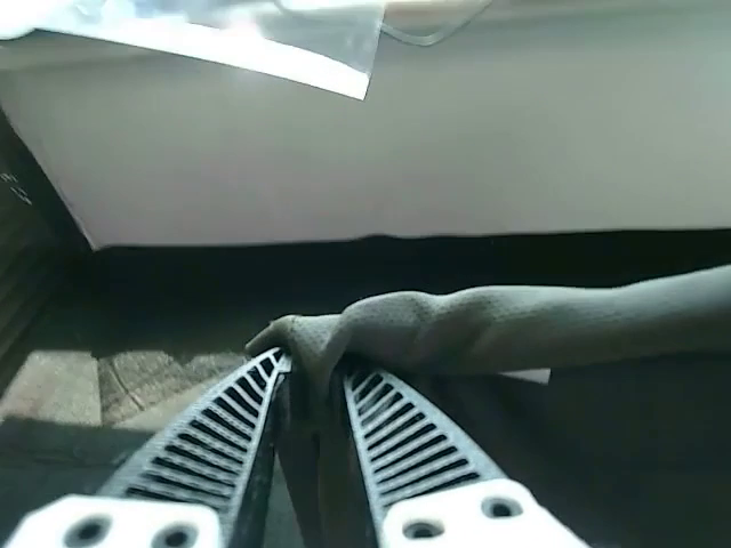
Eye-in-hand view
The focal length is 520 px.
Measured in 3D, the distance from point (648,123) to point (640,164) is 4.3 cm.
Compared with point (379,416), point (640,164) is farther from the lens by 39.3 cm.
Point (577,224) has a depth from the camera of 55.1 cm.
